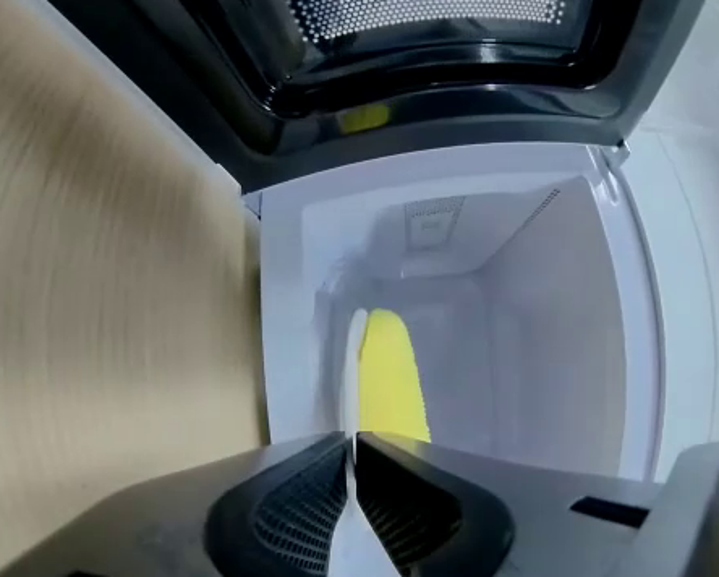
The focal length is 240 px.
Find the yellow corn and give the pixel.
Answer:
[392,380]

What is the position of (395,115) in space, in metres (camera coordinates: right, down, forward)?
(0.017, -0.077, 0.098)

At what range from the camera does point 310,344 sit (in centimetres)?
12.6

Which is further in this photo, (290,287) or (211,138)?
(290,287)

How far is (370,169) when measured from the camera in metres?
0.123

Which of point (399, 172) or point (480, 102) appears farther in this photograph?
point (399, 172)

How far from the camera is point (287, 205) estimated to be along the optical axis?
138 mm

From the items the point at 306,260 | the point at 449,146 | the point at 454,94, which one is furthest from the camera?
the point at 306,260

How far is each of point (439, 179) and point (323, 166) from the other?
0.062m

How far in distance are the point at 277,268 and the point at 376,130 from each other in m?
0.088

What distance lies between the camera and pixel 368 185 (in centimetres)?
13.0

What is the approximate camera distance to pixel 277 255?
13.6 centimetres

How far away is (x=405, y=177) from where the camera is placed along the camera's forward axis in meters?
0.126

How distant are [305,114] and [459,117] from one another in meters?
0.068

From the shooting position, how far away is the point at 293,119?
0.095 m

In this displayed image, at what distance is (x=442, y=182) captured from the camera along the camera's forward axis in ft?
0.418

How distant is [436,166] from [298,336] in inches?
4.56

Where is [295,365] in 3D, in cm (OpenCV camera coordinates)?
(-3.4, 4.1, 12.4)
